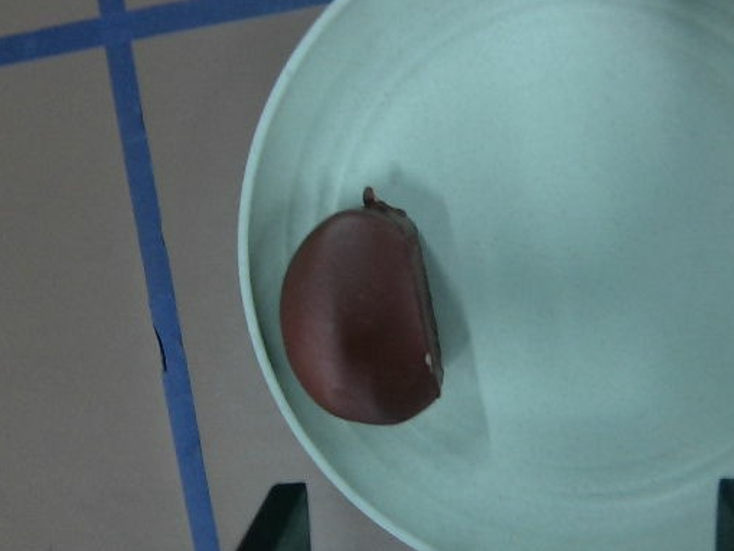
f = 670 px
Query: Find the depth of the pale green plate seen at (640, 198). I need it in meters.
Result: 0.200 meters
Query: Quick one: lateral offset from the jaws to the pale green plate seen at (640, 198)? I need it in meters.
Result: Right: 0.043 meters
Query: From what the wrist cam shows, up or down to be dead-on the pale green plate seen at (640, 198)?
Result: Up
